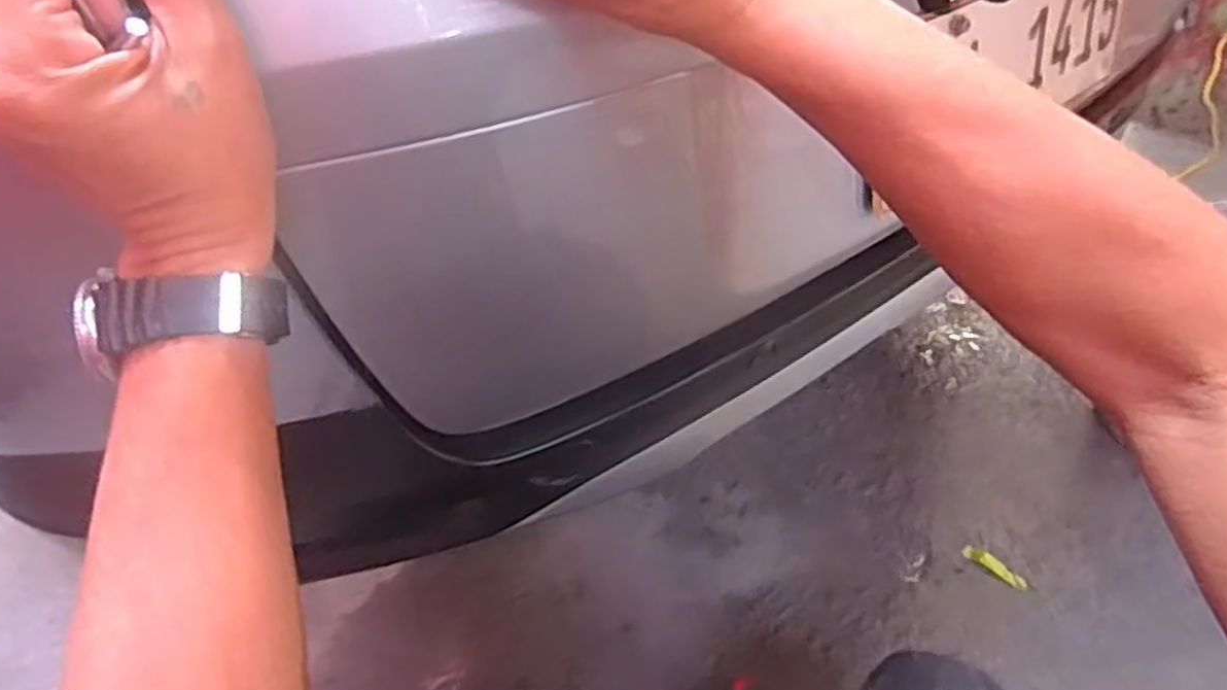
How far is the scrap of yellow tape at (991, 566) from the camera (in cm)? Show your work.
Edges: (964, 547), (1027, 590)
Real size ≈ 10.3 cm
Apparent size = sqrt((1027 - 964)^2 + (590 - 547)^2) = 76 px
Focal length ≈ 780 px
Distance from the camera = focal length * real size / apparent size = 780 * 10.3 / 76 = 105.7 cm
